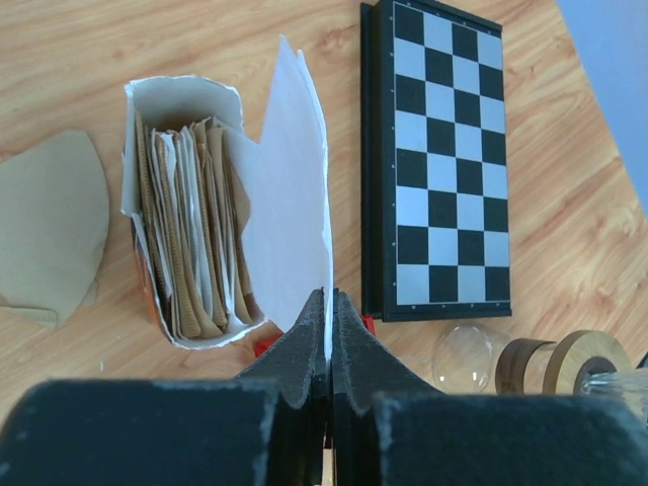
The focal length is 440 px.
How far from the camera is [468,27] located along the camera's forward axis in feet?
1.490

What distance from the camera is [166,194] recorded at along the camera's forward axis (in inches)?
9.27

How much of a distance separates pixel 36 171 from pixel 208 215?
15.6 centimetres

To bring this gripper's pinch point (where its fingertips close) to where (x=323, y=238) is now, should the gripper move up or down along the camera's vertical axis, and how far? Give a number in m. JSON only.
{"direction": "up", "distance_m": 0.020}

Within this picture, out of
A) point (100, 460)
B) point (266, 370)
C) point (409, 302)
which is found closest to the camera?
point (100, 460)

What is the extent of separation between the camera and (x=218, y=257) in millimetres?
243

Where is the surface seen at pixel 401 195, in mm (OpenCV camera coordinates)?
(71, -43, 400)

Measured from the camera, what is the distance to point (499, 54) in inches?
18.57

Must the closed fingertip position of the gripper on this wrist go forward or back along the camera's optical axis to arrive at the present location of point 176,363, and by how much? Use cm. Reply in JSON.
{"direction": "forward", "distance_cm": 19.3}

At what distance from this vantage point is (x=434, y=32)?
43.4 cm

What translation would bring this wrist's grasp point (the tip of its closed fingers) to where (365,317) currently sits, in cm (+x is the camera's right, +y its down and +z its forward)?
(3.5, 4.7, 23.8)

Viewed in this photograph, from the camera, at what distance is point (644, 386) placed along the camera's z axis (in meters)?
0.281

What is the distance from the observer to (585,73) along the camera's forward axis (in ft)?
2.125

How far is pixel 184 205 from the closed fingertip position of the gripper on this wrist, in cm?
12.6

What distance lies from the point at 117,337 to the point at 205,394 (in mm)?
330

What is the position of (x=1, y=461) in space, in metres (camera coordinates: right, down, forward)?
(-0.023, 0.015, 0.031)

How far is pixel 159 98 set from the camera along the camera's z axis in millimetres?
230

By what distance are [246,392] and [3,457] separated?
17 millimetres

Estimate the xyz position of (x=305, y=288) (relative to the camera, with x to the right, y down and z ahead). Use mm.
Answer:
(-6, 15, 149)

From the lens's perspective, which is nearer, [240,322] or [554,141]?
[240,322]

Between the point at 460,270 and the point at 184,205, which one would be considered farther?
the point at 460,270

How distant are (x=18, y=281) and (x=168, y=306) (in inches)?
5.84

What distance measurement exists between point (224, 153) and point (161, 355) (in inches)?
6.99

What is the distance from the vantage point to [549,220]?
0.541 metres

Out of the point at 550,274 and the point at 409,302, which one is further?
the point at 550,274

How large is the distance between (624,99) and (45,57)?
71.6 centimetres

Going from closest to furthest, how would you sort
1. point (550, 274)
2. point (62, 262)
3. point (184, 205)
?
point (184, 205)
point (62, 262)
point (550, 274)
